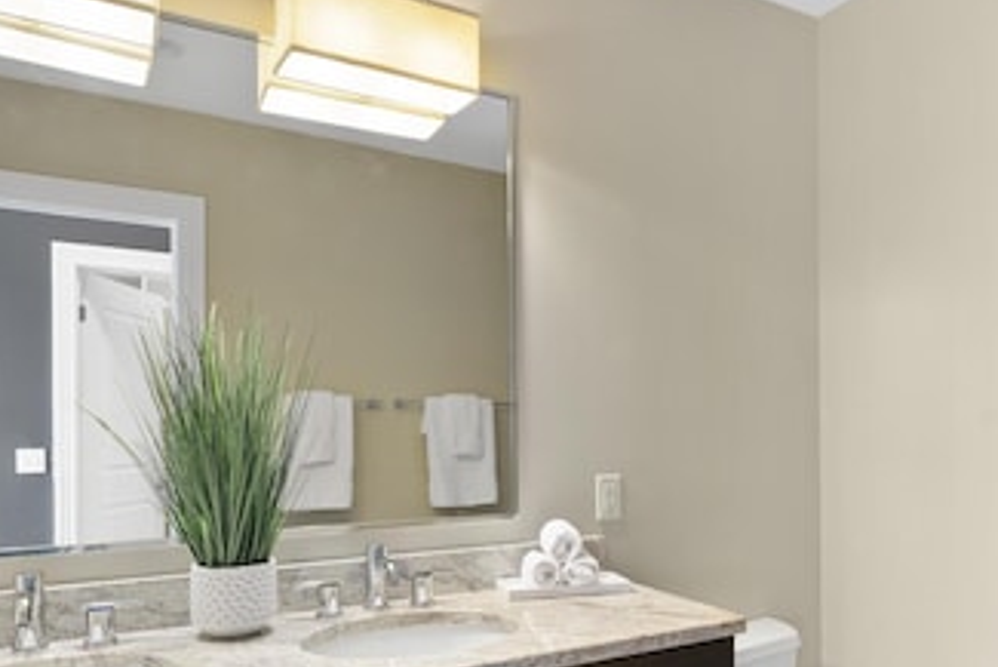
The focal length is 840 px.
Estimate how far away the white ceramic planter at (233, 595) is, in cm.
150.0
